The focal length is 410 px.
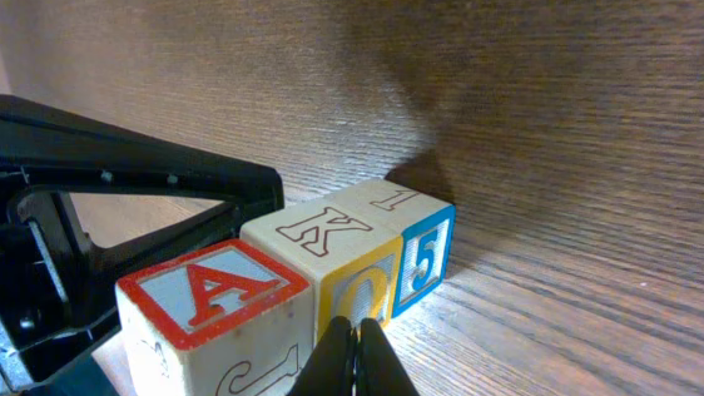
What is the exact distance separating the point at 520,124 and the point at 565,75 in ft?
0.053

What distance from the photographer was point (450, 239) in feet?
0.431

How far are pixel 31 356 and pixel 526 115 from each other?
0.138 metres

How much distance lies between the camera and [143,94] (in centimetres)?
27.3

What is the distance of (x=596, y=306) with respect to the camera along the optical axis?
10.8 centimetres

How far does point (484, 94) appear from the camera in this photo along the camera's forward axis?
11.4 cm

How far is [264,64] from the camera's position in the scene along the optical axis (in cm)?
17.7

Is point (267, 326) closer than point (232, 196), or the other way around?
point (267, 326)

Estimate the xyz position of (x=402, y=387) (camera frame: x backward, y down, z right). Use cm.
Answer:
(-6.2, 2.9, 0.8)

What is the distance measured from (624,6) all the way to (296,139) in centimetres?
12.2

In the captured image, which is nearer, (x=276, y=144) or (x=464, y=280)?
(x=464, y=280)

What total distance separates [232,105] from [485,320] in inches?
5.95

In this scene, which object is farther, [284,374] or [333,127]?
[333,127]

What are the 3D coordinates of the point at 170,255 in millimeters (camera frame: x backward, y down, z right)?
(-120, 17, -53)

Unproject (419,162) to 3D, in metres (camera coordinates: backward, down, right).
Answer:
(-0.135, -0.012, 0.022)

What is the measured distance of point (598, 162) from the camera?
0.324ft

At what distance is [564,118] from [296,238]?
0.074 meters

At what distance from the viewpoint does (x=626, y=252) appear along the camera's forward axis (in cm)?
10.0

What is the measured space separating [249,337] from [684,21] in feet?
0.355

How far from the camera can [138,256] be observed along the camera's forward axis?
0.119m

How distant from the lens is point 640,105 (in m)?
0.090

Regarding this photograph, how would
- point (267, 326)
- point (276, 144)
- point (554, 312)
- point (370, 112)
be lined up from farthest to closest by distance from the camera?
point (276, 144) > point (370, 112) > point (554, 312) > point (267, 326)

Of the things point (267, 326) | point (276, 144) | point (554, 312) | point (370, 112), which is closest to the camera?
point (267, 326)
